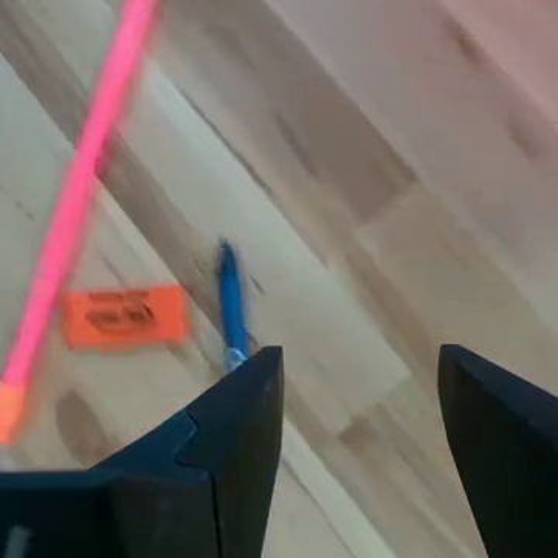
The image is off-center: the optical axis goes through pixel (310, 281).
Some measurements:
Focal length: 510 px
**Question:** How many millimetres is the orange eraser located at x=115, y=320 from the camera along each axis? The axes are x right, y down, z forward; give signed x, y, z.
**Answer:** (-73, 15, 181)

